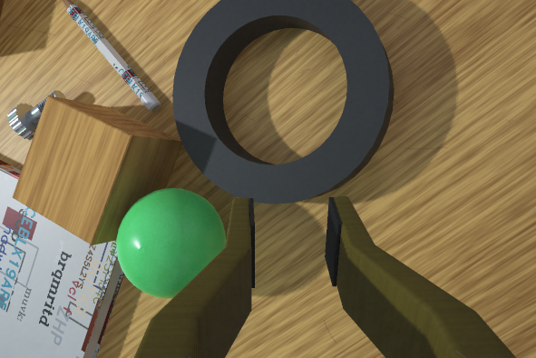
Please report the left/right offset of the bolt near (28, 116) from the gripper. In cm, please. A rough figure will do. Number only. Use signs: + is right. -15
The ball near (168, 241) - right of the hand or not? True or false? false
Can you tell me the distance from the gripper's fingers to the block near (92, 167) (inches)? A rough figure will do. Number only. 5
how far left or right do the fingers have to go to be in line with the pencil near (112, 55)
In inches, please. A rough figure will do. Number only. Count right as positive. -4
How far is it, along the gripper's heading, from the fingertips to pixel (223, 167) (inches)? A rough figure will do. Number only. 4
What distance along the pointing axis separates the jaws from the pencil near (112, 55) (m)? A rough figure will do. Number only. 0.18
